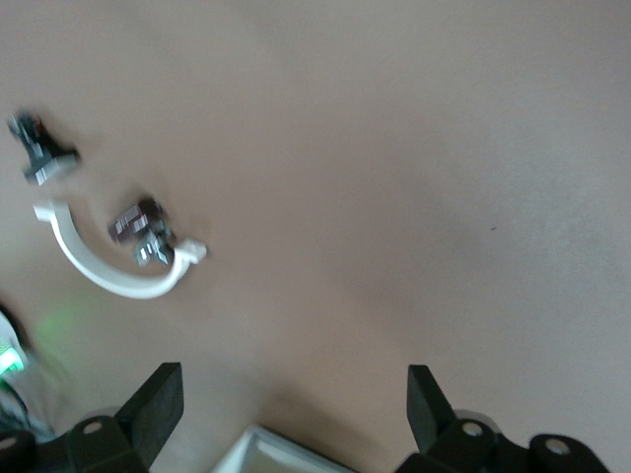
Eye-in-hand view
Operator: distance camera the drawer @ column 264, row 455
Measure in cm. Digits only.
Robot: 59.1
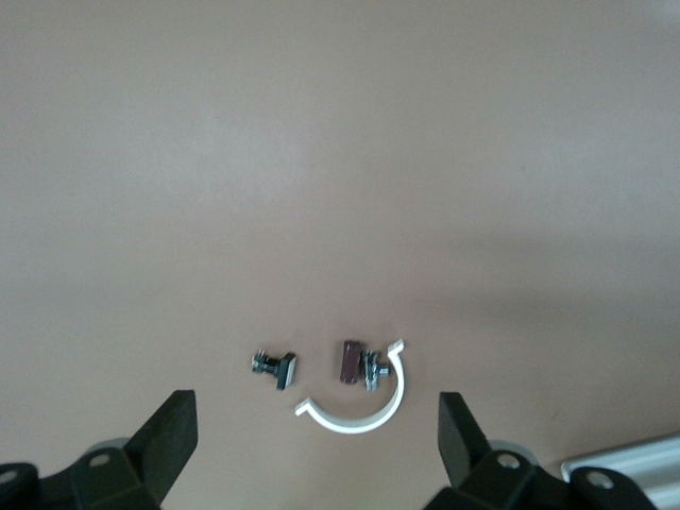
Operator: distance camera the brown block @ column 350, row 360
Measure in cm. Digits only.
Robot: 61.4
